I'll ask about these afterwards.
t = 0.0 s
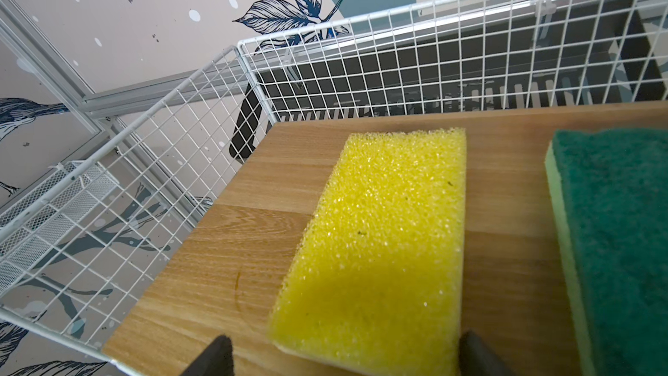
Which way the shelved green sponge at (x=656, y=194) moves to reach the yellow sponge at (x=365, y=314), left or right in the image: left.
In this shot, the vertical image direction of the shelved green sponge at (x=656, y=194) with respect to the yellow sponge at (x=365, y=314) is up.
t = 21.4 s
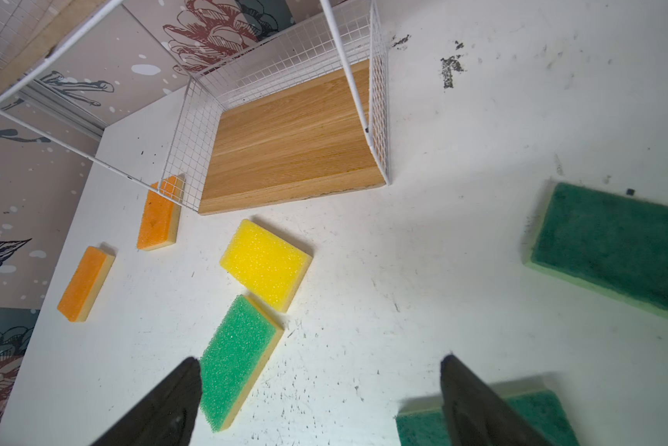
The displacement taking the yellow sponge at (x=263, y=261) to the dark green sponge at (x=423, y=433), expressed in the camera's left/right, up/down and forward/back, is 14.9cm right, 10.8cm down and 11.6cm back.
